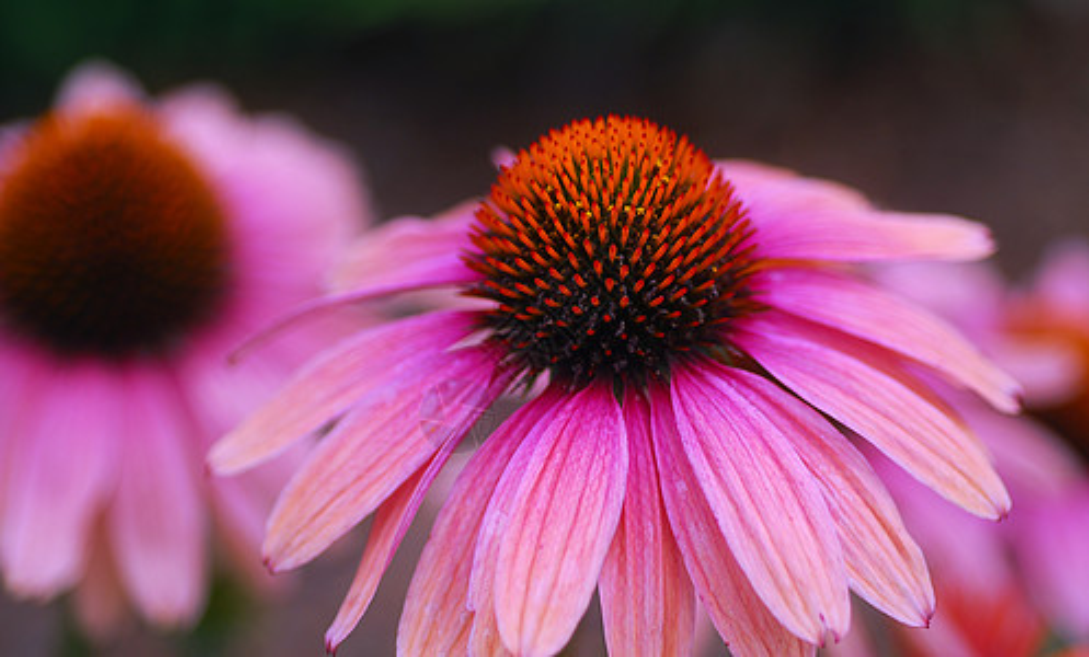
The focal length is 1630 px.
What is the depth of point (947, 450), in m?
0.176
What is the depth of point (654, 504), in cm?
17.5
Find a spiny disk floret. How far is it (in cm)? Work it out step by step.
Location: (610, 252)
Endpoints: (472, 294), (741, 211)
Span in the image = sqrt((741 - 472)^2 + (294 - 211)^2) = 282 px
Physical span ≈ 3.4 cm
Distance from the camera = focal length * physical span / span in the image = 1630 * 3.4 / 282 = 19.7 cm
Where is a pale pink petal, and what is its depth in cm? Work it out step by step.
Location: (763, 502)
Endpoints: (689, 366), (835, 636)
Span in the image = sqrt((835 - 689)^2 + (636 - 366)^2) = 307 px
Physical span ≈ 3.2 cm
Distance from the camera = focal length * physical span / span in the image = 1630 * 3.2 / 307 = 17.0 cm
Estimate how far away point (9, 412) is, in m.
0.264
